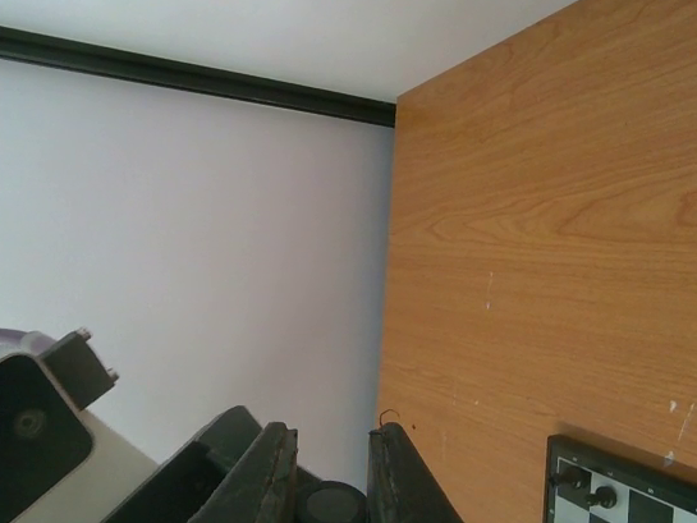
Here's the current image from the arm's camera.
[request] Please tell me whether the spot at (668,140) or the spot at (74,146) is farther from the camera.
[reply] the spot at (74,146)
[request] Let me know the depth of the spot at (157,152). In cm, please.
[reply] about 65.4 centimeters
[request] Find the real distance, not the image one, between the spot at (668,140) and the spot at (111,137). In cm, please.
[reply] about 60.0 centimeters
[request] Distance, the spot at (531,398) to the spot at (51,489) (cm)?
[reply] about 43.0 centimeters
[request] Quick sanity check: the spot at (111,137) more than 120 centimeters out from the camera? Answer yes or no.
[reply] no
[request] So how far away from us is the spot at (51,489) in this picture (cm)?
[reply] about 14.6 centimeters
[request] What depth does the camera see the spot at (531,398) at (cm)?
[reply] about 48.0 centimeters
